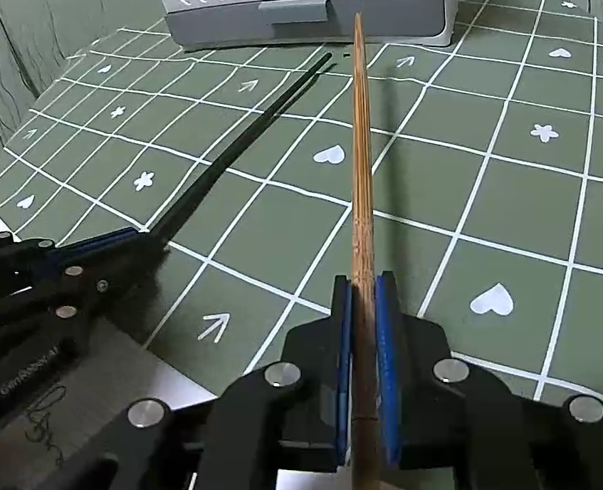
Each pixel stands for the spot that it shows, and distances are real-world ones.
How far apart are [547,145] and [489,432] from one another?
0.549 feet

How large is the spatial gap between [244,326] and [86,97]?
0.297 m

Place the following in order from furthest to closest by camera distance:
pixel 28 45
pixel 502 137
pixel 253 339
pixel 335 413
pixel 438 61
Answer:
1. pixel 28 45
2. pixel 438 61
3. pixel 502 137
4. pixel 253 339
5. pixel 335 413

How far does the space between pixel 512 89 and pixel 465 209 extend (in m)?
0.099

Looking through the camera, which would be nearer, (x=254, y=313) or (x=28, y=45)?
(x=254, y=313)

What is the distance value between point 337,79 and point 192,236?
5.35 inches

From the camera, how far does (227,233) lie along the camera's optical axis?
0.200 meters

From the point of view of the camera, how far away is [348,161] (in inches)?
8.24

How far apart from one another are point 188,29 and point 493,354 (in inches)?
13.05

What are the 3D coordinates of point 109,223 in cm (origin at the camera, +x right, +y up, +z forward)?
(-10.6, 0.9, 22.6)

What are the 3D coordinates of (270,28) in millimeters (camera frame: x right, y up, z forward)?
(-27, 161, 301)

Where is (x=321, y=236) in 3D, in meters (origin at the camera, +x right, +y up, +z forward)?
(0.008, 0.003, 0.186)

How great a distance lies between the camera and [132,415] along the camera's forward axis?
0.073 metres

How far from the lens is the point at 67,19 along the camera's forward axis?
2.273 feet

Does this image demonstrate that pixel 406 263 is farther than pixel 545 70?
No

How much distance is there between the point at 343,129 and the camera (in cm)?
22.6

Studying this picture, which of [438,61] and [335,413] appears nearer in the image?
[335,413]

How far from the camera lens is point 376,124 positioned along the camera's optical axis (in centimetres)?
22.3

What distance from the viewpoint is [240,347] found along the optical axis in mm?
163

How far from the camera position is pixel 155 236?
0.206 m

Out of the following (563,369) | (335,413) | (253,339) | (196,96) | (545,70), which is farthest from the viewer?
(196,96)

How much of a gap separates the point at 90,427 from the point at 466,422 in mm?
148

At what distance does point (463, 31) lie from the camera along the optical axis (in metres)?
0.275
